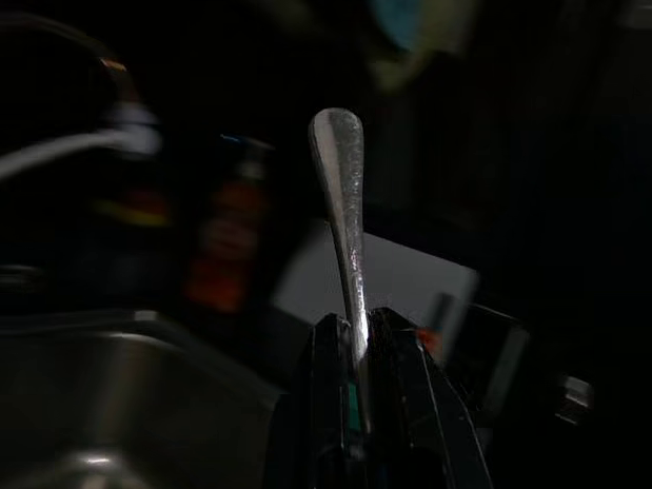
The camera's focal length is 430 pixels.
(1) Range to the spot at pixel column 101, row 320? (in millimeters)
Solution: 574 mm from the camera.
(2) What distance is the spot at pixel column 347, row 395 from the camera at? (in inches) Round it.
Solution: 3 in from the camera.
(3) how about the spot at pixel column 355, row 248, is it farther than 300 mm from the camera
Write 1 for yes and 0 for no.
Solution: 0
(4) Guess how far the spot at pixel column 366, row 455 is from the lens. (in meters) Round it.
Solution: 0.07 m from the camera.
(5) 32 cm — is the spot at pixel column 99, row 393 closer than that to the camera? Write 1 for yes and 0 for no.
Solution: 0
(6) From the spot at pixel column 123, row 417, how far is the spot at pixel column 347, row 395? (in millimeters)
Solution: It comes to 605 mm.
